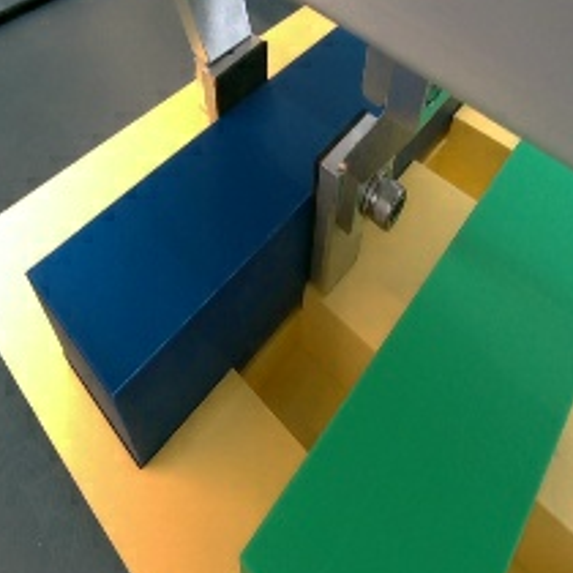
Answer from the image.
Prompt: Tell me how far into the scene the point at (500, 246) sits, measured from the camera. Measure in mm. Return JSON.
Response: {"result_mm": 114}

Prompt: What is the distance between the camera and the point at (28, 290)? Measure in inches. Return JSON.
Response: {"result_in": 5.3}

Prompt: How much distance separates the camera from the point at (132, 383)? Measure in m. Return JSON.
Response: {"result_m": 0.088}

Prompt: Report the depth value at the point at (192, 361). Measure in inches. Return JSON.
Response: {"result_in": 4.1}

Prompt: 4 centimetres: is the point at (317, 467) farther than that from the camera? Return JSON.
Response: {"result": true}

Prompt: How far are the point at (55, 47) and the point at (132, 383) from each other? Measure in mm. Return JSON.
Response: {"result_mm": 302}

